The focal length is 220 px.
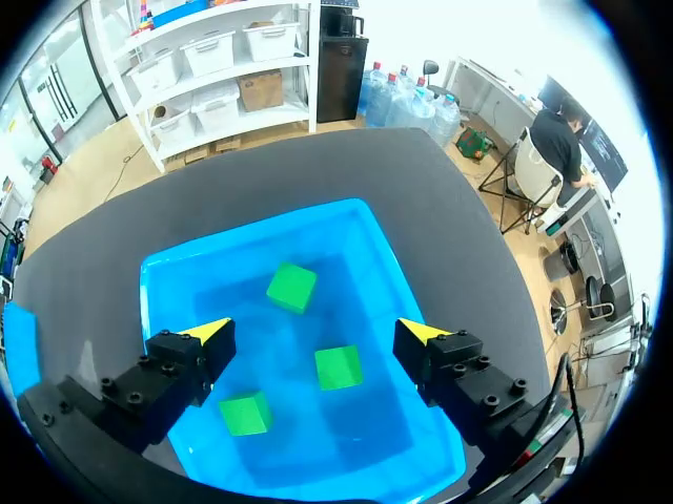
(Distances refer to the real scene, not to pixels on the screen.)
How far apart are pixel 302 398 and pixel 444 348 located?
0.136m

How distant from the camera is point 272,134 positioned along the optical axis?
1.358m

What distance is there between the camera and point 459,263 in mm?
213

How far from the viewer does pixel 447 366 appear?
61 mm

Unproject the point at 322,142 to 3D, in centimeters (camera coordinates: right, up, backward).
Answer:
(-0.1, 14.4, -28.8)

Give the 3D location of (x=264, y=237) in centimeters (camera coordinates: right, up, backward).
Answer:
(-3.7, 0.5, -13.7)

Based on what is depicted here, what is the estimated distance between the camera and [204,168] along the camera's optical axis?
26.0 cm

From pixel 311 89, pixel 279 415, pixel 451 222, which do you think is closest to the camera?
pixel 279 415

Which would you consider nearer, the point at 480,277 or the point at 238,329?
the point at 238,329

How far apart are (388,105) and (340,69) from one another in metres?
0.386

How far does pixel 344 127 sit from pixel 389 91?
0.433 metres

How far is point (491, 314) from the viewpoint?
0.609ft

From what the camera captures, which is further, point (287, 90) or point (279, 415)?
point (287, 90)

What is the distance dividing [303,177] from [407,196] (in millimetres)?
127

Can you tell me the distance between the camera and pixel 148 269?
12.0 cm

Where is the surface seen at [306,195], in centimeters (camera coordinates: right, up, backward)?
(-1.8, 5.5, -24.2)

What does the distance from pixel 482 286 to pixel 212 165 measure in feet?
1.210

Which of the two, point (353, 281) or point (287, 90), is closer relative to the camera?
point (353, 281)

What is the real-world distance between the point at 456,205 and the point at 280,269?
23.4 cm

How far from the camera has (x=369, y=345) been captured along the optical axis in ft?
0.561

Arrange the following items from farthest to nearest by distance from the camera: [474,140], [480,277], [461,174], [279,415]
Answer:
[474,140] → [461,174] → [480,277] → [279,415]

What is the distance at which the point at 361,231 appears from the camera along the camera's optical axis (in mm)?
152

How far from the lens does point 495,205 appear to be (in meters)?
1.139
